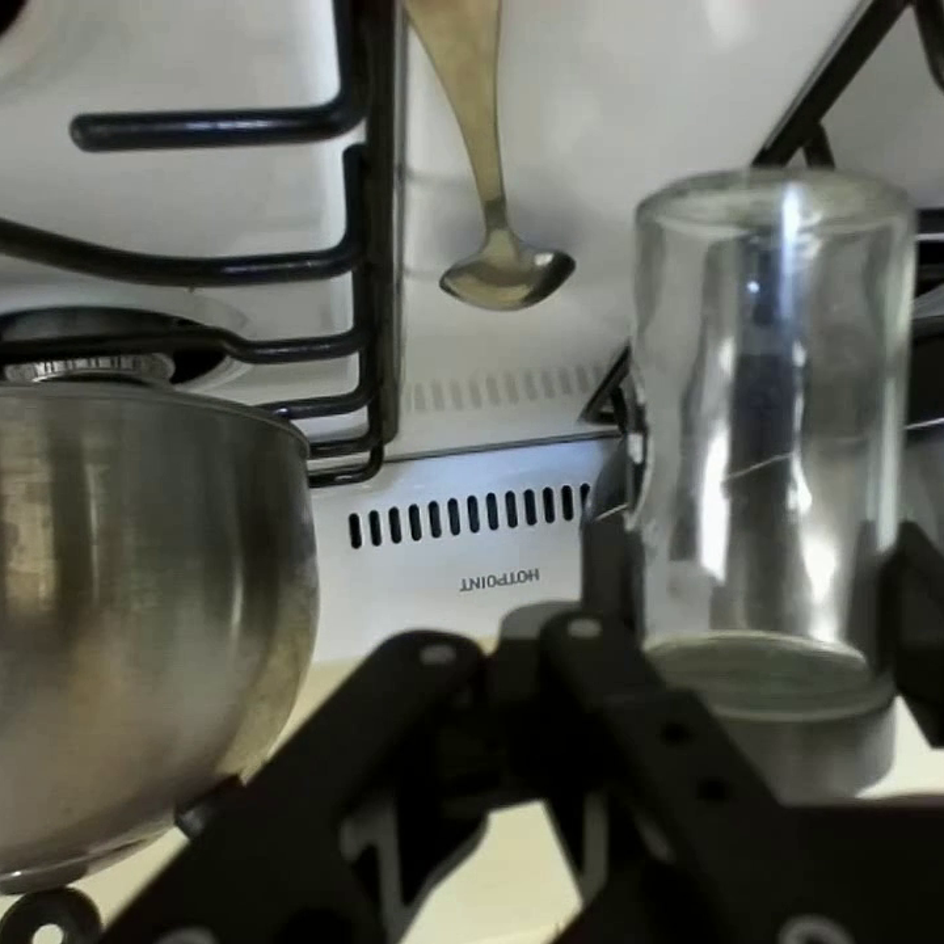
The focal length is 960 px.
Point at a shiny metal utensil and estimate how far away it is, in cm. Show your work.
Position in the image: (21, 581)
Edges: (19, 386), (19, 889)
Span in the image = 889 - 386 = 503 px
Physical span ≈ 14.9 cm
Depth = focal length · physical span / span in the image = 960 · 14.9 / 503 = 28.4 cm
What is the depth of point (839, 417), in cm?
14.5
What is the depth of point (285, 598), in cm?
32.1
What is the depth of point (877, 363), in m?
0.147
